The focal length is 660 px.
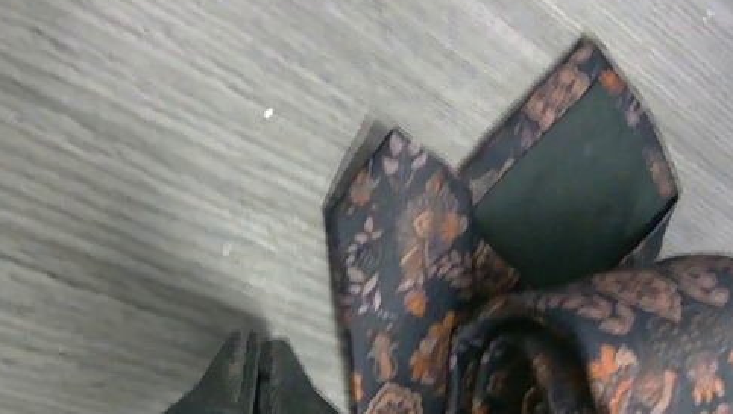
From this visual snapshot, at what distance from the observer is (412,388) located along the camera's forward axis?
162 millimetres

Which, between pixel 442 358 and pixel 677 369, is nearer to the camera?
pixel 677 369

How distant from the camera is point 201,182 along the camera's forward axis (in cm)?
13.4

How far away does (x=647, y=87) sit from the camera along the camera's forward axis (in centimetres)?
19.2

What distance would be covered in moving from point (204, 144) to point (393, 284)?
5.6 cm

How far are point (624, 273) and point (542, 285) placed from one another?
1.09 inches

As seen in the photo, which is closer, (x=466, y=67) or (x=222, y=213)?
(x=222, y=213)

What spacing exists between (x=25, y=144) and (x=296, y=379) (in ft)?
0.218

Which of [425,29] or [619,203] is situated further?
[619,203]

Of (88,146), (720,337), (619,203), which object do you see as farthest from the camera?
(619,203)

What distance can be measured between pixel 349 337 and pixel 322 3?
0.075 meters

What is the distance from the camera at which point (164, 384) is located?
0.138m

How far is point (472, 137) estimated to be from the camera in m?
0.166

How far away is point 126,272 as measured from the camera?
0.129 metres

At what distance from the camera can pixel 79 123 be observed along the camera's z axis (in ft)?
0.393

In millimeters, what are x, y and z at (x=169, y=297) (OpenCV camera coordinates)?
(-42, 19, 135)

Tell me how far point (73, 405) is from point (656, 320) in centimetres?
12.3

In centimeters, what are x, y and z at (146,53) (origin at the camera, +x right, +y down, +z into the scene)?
(-4.2, -2.9, 12.4)

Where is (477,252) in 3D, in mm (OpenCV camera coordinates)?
(27, 12, 169)

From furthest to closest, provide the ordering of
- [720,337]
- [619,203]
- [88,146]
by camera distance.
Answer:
[619,203] → [720,337] → [88,146]

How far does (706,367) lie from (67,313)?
13.0 centimetres

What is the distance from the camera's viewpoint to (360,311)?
6.08 inches

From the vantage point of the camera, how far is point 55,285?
4.82 inches
